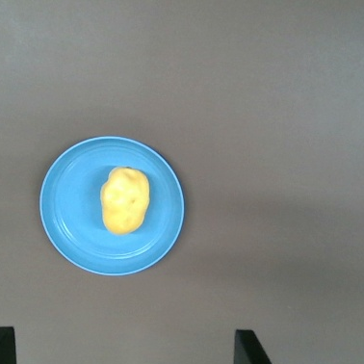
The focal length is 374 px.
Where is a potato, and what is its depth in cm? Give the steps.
Position in the image: (124, 200)
Edges: (125, 168), (125, 233)
Apparent span = 233 − 168 = 65 px
True span ≈ 8.6 cm
Distance = focal length × true span ÷ apparent span = 374 × 8.6 ÷ 65 = 49.5 cm
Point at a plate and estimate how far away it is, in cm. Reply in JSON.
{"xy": [64, 210], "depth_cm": 53.1}
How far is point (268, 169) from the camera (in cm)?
51.9
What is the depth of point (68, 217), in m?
0.535
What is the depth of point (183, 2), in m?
0.465
